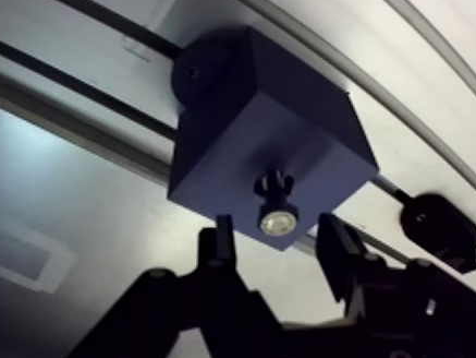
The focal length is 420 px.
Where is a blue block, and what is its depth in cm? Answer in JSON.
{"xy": [269, 118], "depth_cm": 16.9}
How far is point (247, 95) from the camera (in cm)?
16.7
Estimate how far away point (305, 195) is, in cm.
20.0
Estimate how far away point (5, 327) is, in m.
0.452
